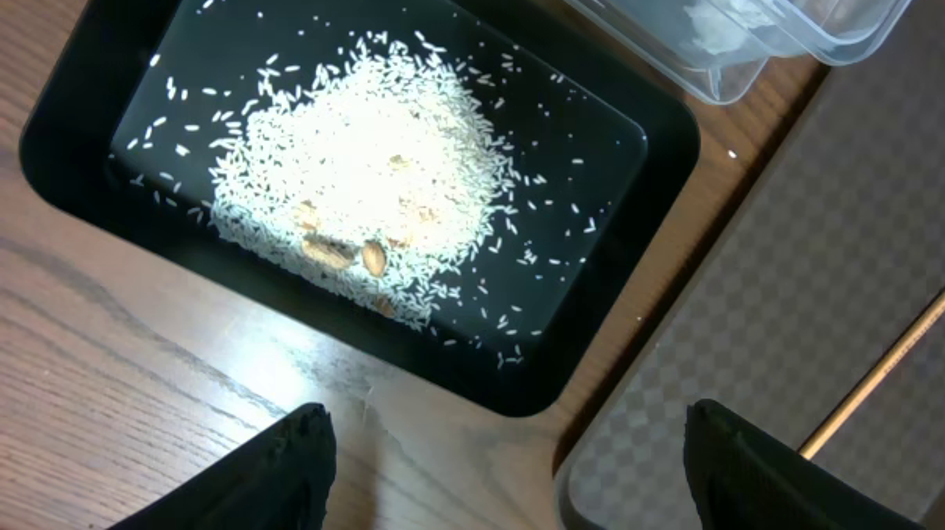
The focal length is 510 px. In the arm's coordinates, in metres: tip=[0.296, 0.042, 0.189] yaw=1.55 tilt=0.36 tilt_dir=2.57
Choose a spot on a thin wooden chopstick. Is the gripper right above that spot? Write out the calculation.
Thin wooden chopstick: at (927, 319)
Spot straight below the gripper: (436, 259)
Error right in the picture: about 0.340 m
Error up in the picture: about -0.050 m
Picture right, in the arm's axes = (cos(yaw), sin(yaw)) = (cos(1.55), sin(1.55)) = (0.021, 1.000)
Picture up, in the arm's axes = (-sin(yaw), cos(yaw)) = (-1.000, 0.021)
Move = error right * picture right + error up * picture up = 0.340 * (0.021, 1.000) + (-0.050) * (-1.000, 0.021) = (0.057, 0.339) m
Goal = tip + move = (0.296, 0.042) + (0.057, 0.339) = (0.353, 0.381) m
Distance to move = sqrt(0.057^2 + 0.339^2) = 0.344 m
Lined up (within 0.02 m)? 0.344 >= 0.02, so no
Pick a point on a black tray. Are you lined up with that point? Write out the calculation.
Black tray: at (634, 141)
Spot straight below the gripper: (436, 259)
Error right in the picture: about 0.115 m
Error up in the picture: about 0.067 m
Picture right, in the arm's axes = (cos(yaw), sin(yaw)) = (cos(1.55), sin(1.55)) = (0.021, 1.000)
Picture up, in the arm's axes = (-sin(yaw), cos(yaw)) = (-1.000, 0.021)
Move = error right * picture right + error up * picture up = 0.115 * (0.021, 1.000) + 0.067 * (-1.000, 0.021) = (-0.065, 0.116) m
Goal = tip + move = (0.296, 0.042) + (-0.065, 0.116) = (0.231, 0.158) m
Distance to move = sqrt((-0.065)^2 + 0.116^2) = 0.133 m
Lined up (within 0.02 m)? 0.133 >= 0.02, so no
